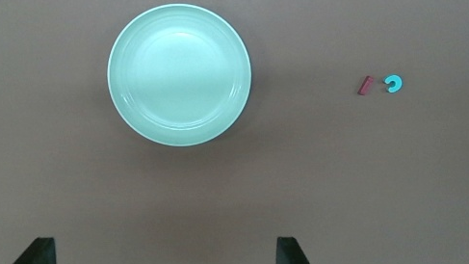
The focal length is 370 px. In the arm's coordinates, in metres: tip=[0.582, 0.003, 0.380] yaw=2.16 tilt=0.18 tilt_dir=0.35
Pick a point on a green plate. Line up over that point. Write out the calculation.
Green plate: at (180, 75)
Spot straight below the gripper: (194, 78)
Error right in the picture ≈ -0.020 m
Error up in the picture ≈ 0.004 m
Picture right, in the arm's axes = (cos(yaw), sin(yaw)) = (cos(2.16), sin(2.16)) = (-0.556, 0.831)
Picture up, in the arm's axes = (-sin(yaw), cos(yaw)) = (-0.831, -0.556)
Move = error right × picture right + error up × picture up = -0.020 × (-0.556, 0.831) + 0.004 × (-0.831, -0.556) = (0.008, -0.019) m
New position = tip + move = (0.582, 0.003) + (0.008, -0.019) = (0.590, -0.016) m
Length of the move = √(0.008² + (-0.019)²) = 0.021 m
Lined up before the move (within 0.02 m)? 0.021 ≥ 0.02, so no
